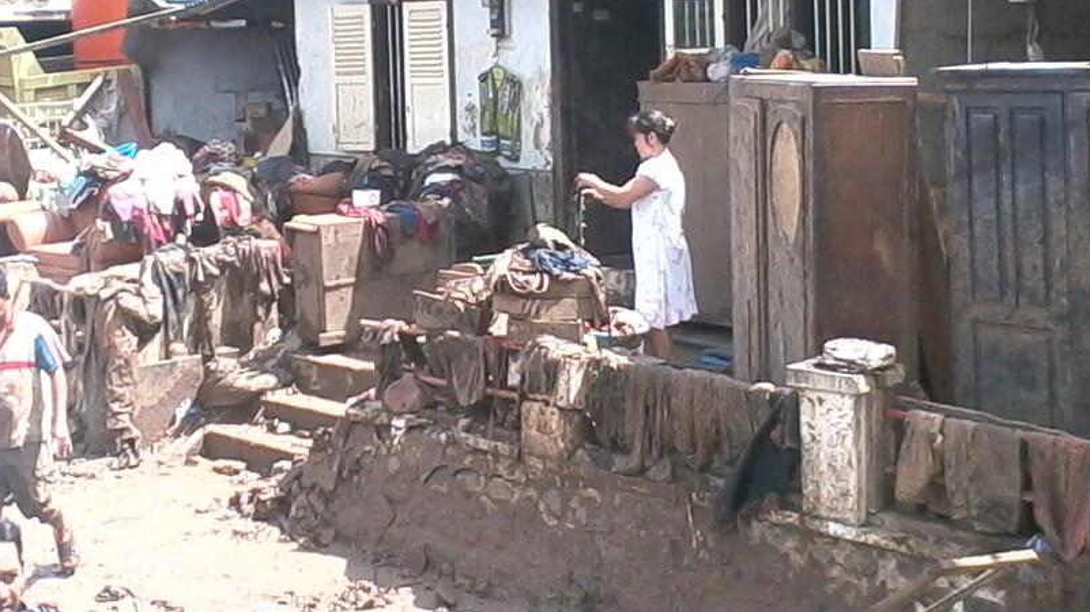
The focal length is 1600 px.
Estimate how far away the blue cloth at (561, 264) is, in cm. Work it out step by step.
Edges: (527, 259), (598, 268)
True size ≈ 39.2 cm
Size in the image = √((598 - 527)² + (268 - 259)²) = 72 px
Distance from the camera = focal length × true size / size in the image = 1600 × 39.2 / 72 = 871.1 cm
